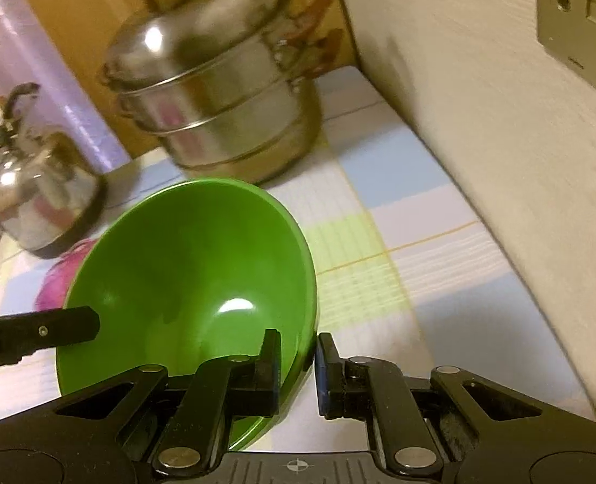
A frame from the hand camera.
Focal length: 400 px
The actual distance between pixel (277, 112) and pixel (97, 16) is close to 16 inches.
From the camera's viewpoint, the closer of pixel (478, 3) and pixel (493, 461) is pixel (493, 461).
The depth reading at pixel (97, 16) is 22 inches.
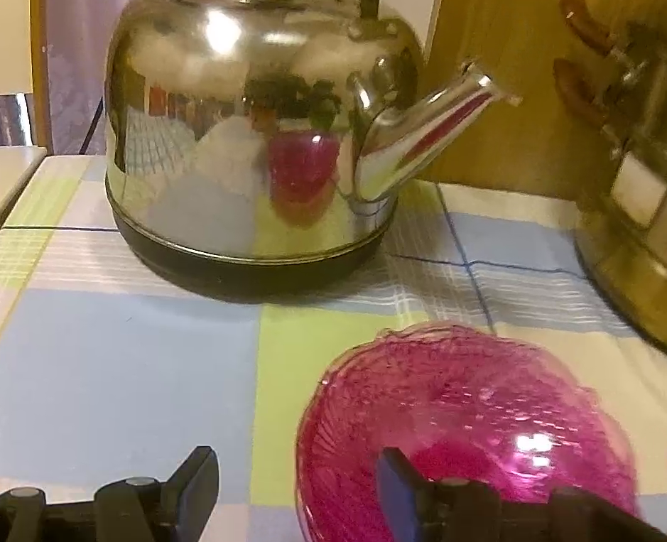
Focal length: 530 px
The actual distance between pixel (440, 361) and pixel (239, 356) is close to 5 inches.
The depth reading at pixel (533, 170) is 21 inches.
